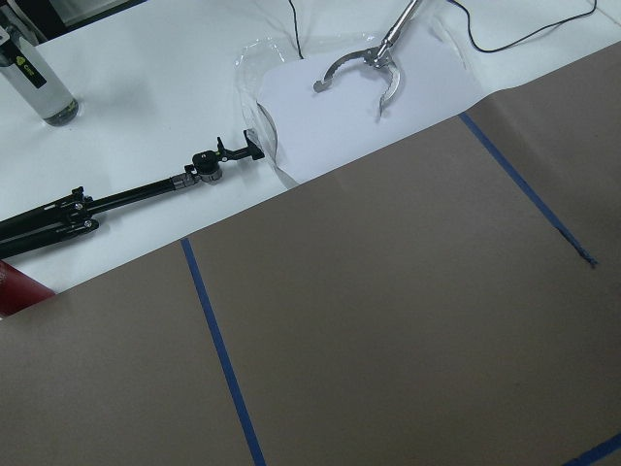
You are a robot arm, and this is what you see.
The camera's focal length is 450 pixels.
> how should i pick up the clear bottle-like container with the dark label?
keep it upright and grip it gently
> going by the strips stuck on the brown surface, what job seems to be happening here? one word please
taping
> Compare the point at (211, 253) with the point at (469, 359): which one is closer to the camera? Answer in JSON.
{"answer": "point at (469, 359)"}
> Who is nearer to the camera, the point at (406, 51) or the point at (353, 334)? Answer in JSON.
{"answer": "point at (353, 334)"}
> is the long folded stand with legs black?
yes, it's black
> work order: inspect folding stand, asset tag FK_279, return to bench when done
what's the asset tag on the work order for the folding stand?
the asset tag is FK_279.
> Tell me the distance from the camera to the tripod at (125, 193). Report lengths in centimetres. No need to be exact. Answer in JSON.
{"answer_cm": 71}
